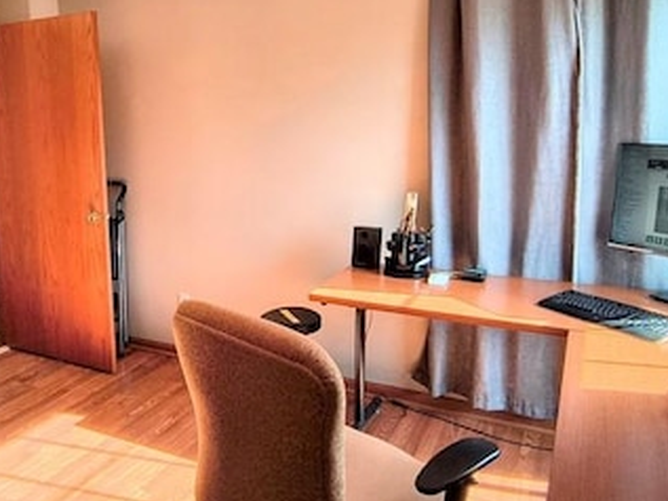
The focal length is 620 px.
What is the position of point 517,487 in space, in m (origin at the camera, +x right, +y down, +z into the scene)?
(0.67, 0.90, 2.65)

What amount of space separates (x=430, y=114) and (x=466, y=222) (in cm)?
51

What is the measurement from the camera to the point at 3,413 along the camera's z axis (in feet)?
9.47

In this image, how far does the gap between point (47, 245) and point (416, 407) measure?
2198mm

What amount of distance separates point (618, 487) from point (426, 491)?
13.7 inches

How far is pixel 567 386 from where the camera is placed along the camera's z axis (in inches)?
71.3

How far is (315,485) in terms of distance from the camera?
1255 millimetres

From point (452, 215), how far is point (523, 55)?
73 cm

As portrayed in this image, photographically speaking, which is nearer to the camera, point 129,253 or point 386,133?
point 386,133

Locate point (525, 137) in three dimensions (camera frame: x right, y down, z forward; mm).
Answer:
(772, -485, 2789)

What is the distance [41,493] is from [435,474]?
174 centimetres

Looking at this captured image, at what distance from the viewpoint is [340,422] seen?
4.01 ft

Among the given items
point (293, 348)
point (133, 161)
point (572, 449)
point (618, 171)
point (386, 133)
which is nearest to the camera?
point (293, 348)

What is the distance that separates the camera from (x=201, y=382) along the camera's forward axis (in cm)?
132

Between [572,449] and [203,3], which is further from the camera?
[203,3]

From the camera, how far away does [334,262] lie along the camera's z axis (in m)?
3.24

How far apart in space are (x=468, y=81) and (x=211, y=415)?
1.96 meters

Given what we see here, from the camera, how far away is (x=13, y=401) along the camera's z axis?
3.02m

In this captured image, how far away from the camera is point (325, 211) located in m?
3.20

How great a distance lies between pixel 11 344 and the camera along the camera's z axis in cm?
367

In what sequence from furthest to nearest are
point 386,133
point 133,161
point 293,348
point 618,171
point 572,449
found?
point 133,161, point 386,133, point 618,171, point 572,449, point 293,348

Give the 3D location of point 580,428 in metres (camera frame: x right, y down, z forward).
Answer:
(0.53, 0.39, 1.56)

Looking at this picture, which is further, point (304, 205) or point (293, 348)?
point (304, 205)
